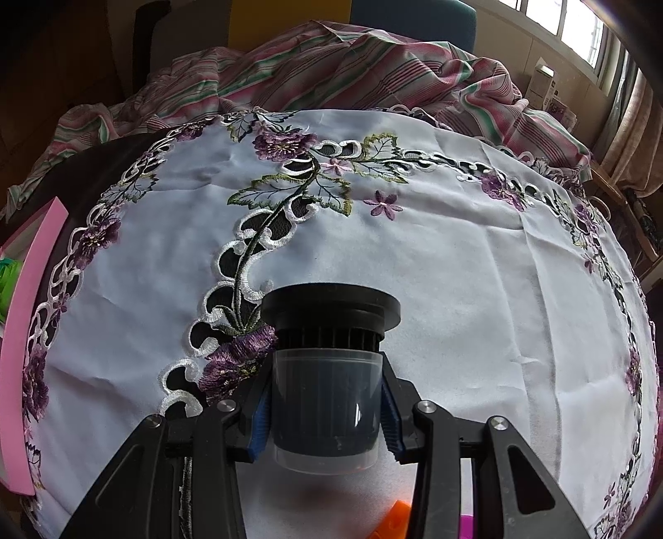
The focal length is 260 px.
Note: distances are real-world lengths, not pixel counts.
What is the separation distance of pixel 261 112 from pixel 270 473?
0.345 m

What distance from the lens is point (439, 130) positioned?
26.0 centimetres

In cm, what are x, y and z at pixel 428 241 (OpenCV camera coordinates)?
(7.3, -3.4, 16.8)

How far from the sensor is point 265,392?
87mm

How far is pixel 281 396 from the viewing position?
85 millimetres

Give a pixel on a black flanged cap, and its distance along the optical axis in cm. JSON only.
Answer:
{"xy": [330, 310], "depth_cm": 8.5}

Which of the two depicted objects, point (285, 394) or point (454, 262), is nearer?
point (285, 394)

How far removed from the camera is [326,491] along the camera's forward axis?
9.1 centimetres

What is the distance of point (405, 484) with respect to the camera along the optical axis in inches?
3.64

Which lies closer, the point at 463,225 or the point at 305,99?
the point at 463,225

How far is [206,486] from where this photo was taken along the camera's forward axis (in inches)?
1.65

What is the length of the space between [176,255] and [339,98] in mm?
374

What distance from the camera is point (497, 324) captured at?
0.453 feet

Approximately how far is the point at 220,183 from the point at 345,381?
0.187 metres

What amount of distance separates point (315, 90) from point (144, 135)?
305mm

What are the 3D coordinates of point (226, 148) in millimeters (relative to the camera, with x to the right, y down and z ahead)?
(-101, -143, 216)

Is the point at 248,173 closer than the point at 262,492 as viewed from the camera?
No

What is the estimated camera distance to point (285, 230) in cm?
16.6
